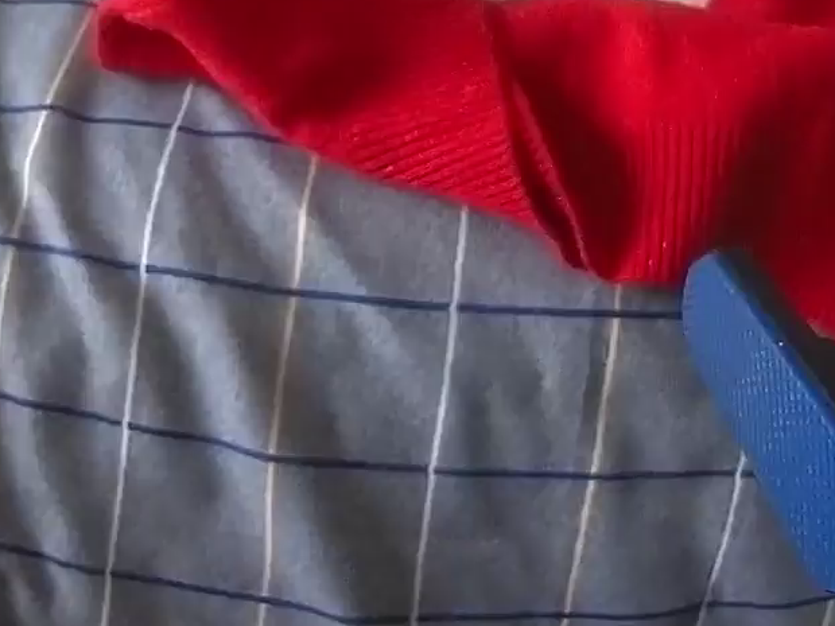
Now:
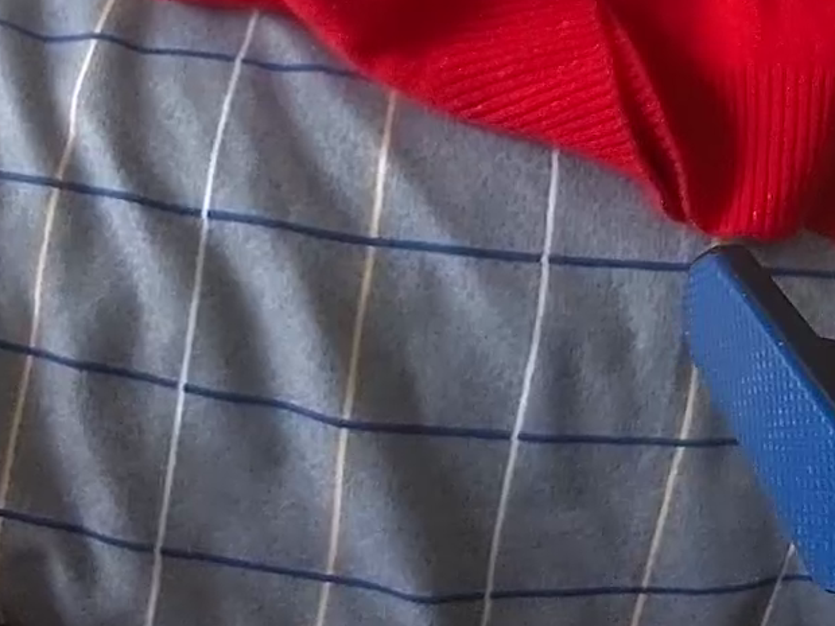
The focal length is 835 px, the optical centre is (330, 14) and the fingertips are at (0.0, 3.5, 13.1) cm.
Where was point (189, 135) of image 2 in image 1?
[128, 196]
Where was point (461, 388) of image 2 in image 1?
[379, 426]
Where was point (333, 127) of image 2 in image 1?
[258, 188]
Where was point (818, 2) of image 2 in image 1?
[716, 59]
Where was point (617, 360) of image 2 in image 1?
[526, 399]
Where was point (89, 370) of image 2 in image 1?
[43, 410]
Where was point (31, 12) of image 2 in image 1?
out of view
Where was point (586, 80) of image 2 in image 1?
[486, 141]
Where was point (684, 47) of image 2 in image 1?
[584, 107]
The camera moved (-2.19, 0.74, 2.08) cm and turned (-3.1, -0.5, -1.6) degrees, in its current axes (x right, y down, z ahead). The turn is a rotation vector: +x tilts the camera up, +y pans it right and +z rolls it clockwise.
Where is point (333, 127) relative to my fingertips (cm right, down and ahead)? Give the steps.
Same point in image 1: (258, 188)
Lens distortion: small
Corrected for the turn = (258, 188) rotated by (3.1, 0.5, 1.6) degrees = (262, 139)
Parallax in x = 262 - 333 = -71 px
Pixels from centre = 262 - 330 = -68 px
Depth = (focal length * move right - pixels from centre * move ahead) / parallax = (835 * (-2.19) - (-68) * 2.08) / (-71) = (-1828.65 - (-141.44)) / (-71) = -1687.21 / (-71) = 23.8 cm
Right of the camera = (x - centre x) * depth / focal length = (333 - 330) * 23.8 / 835 = 0.1 cm
Down from the camera = (y - centre y) * depth / focal length = (127 - 14) * 23.8 / 835 = 3.2 cm
From the fingertips = (right, down, depth) - fingertips = (0.1, 3.2, 23.8) - (0.0, 3.5, 13.1) = (0.1, -0.3, 10.7) cm
Between the fingers? no
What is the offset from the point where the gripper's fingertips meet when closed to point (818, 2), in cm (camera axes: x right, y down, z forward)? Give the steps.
Same point in image 1: (716, 59)
Lens distortion: too large to triangulate
Depth by eye: about 21.0 cm
Right of the camera: about 14.0 cm
Down from the camera: about -0.4 cm
From the fingertips = (right, down, depth) - fingertips = (14.0, -0.4, 21.0) - (0.0, 3.5, 13.1) = (14.0, -3.9, 7.9) cm
Between the fingers? no
